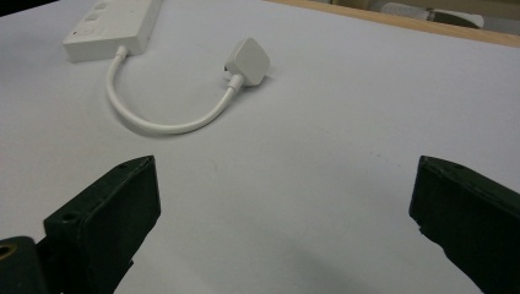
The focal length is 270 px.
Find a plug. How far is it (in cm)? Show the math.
Position in the image: (248, 61)
Opposite edges: (235, 49), (263, 76)
Size in pixels = √((263 - 235)² + (76 - 49)²) = 39 px
Physical size ≈ 3.6 cm
Depth = focal length · physical size / size in pixels = 270 · 3.6 / 39 = 24.9 cm
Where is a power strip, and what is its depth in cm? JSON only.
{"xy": [115, 25], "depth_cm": 33.3}
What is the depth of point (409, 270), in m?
0.138
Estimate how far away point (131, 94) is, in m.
0.265
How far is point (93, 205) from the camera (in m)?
0.062
